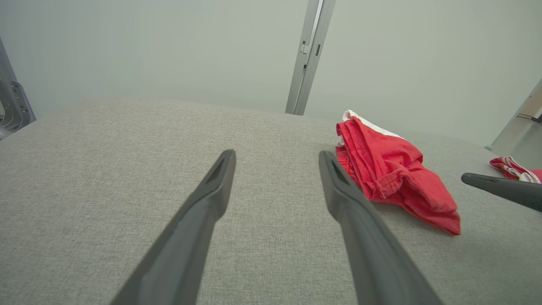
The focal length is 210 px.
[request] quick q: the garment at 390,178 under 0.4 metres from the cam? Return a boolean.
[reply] True
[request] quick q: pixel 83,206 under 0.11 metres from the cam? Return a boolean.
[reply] False
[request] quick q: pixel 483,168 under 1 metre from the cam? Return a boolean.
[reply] True
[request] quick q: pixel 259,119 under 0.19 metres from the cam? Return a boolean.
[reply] False
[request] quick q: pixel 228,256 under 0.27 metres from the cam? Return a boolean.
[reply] True
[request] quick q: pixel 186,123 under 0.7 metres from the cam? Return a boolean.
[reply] True
